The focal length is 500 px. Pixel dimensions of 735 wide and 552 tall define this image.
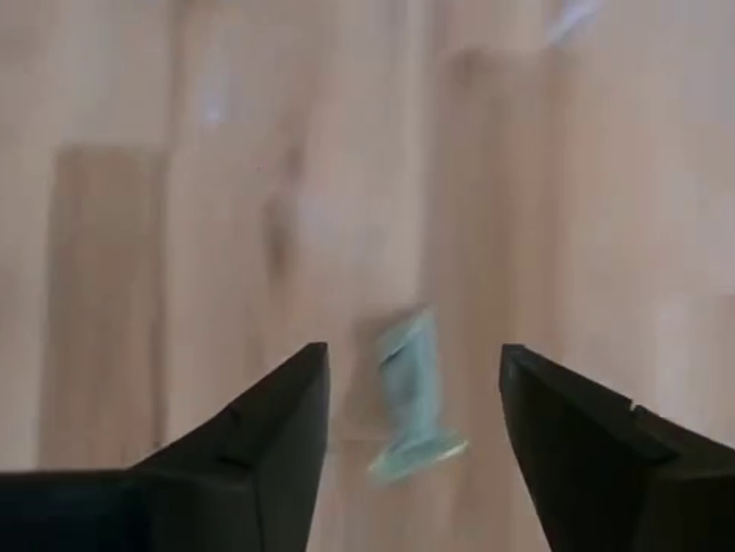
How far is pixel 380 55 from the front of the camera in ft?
0.600

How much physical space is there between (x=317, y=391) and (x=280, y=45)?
14.2cm

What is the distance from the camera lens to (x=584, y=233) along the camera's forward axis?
0.181 metres

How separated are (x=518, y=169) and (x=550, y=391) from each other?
0.390ft

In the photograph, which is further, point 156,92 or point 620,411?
point 156,92

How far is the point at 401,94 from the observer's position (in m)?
0.182

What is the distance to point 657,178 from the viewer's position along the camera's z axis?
0.183 m

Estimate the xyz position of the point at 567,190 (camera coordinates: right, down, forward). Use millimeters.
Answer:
(74, -31, 182)

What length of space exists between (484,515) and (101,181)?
0.180 meters

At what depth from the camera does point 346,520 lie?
172 millimetres

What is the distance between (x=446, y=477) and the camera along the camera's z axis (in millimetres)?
174

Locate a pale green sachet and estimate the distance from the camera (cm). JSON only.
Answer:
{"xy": [403, 402], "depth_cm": 17.1}

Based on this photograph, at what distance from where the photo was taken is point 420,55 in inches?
7.22

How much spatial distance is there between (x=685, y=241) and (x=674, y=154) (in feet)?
0.109

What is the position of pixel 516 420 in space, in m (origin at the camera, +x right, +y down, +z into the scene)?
(0.029, 0.028, 0.095)

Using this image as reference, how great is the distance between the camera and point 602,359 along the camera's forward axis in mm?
178

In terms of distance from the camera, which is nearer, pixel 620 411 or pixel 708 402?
pixel 620 411
